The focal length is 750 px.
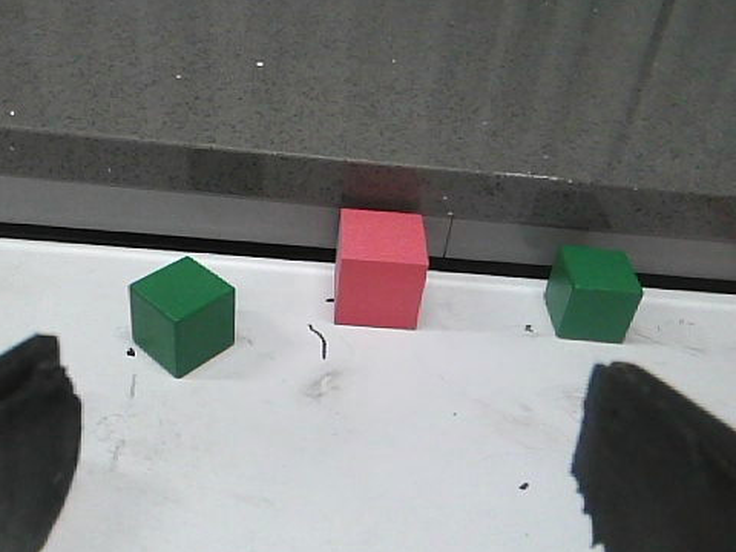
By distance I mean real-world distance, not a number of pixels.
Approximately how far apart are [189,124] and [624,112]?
0.364 metres

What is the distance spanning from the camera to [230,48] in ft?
2.161

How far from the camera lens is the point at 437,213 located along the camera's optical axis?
559 millimetres

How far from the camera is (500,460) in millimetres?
460

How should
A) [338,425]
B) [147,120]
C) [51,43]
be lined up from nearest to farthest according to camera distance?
[338,425]
[147,120]
[51,43]

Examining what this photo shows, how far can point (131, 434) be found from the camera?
441 millimetres

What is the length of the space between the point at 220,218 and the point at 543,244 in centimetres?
24.8

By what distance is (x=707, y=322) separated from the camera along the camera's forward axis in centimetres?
58.3

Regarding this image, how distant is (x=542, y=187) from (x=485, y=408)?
16.6 centimetres

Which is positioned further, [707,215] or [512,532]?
[707,215]

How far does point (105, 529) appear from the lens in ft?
1.294

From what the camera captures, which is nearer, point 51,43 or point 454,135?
point 454,135

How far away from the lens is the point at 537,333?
552 millimetres

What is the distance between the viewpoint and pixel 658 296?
23.71 inches

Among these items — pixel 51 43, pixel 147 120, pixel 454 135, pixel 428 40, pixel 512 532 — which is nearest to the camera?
pixel 512 532

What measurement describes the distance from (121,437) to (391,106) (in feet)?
1.066

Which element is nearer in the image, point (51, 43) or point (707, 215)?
point (707, 215)

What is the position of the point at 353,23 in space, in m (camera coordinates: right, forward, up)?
(-0.015, 0.741, 0.253)

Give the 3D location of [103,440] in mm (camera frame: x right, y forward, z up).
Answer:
(-152, 436, -94)

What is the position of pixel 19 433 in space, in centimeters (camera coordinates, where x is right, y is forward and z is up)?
(-4.0, 8.7, -1.8)

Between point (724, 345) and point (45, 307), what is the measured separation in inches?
19.06

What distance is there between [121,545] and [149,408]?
8.8 cm

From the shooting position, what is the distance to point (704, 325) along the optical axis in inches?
22.89
